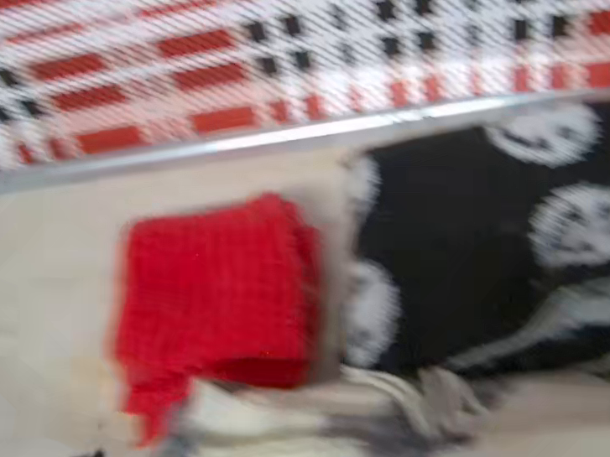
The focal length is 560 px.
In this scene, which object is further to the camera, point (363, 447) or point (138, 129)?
point (138, 129)

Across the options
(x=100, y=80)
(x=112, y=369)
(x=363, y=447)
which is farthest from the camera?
(x=100, y=80)

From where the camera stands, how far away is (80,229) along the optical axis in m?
0.506

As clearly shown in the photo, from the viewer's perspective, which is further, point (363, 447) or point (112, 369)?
point (112, 369)

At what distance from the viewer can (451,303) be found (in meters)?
0.297

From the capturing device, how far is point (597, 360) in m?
0.264

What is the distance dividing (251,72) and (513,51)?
0.765 ft

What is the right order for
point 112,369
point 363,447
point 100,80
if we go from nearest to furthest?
point 363,447
point 112,369
point 100,80

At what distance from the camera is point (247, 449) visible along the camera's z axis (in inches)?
10.54

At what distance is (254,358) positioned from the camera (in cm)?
32.7

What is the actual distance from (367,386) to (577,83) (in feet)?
1.125

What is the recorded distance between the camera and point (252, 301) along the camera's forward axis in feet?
1.127

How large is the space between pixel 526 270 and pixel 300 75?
0.943ft

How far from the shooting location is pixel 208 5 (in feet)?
1.513

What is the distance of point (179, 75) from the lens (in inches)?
20.25

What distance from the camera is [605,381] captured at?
0.258m

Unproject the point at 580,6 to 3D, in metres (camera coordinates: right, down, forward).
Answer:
(0.226, -0.170, 0.426)

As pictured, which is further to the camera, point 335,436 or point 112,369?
point 112,369

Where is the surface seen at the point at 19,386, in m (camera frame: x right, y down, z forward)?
(-0.189, 0.097, 0.416)

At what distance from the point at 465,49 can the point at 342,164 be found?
0.143m

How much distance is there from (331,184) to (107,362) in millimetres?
202

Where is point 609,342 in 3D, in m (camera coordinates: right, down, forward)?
(0.148, 0.051, 0.262)

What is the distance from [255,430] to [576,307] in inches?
6.51
